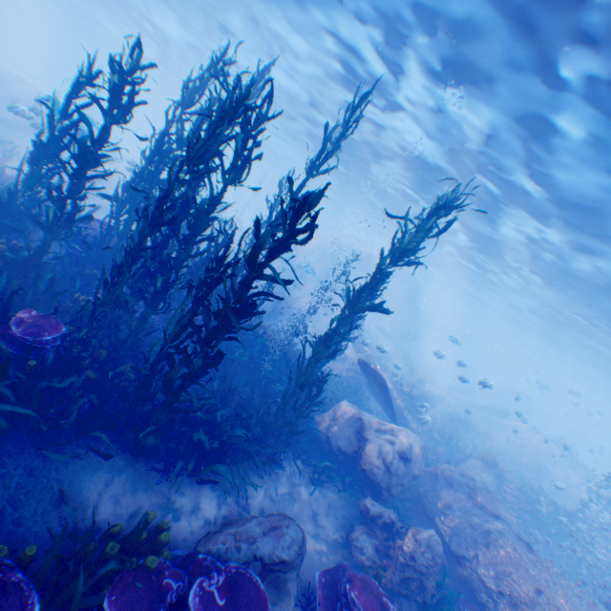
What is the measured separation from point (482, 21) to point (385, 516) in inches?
531

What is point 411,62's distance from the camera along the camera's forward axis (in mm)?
11430

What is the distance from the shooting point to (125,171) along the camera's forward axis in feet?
77.8

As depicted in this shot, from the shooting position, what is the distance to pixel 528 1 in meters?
7.38

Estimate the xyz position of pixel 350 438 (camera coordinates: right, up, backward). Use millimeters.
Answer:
(1412, -4148, -9516)

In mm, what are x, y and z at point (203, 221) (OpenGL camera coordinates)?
(-1962, 1612, -5895)

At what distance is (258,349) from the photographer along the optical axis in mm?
11164

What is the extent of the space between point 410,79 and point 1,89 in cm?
2495

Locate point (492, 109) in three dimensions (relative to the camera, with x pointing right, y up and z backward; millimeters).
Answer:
(6730, 7074, -11016)

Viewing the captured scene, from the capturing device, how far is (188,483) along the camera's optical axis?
588 centimetres

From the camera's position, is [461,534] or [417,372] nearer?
[461,534]

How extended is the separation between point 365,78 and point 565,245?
43.6 feet

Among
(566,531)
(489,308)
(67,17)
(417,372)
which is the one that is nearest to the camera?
(566,531)

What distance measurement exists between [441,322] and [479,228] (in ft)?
107

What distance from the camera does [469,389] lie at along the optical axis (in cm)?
3819

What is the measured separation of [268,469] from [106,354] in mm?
4849

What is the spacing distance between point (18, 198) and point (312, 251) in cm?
2665

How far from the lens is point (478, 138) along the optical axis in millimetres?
12883

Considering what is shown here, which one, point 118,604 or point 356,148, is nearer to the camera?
point 118,604

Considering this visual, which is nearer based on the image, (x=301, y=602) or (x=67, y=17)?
(x=301, y=602)

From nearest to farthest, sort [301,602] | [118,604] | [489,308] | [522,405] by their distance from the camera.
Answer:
1. [118,604]
2. [301,602]
3. [522,405]
4. [489,308]

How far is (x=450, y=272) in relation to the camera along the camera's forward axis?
126 feet

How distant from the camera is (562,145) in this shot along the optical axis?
10492 mm
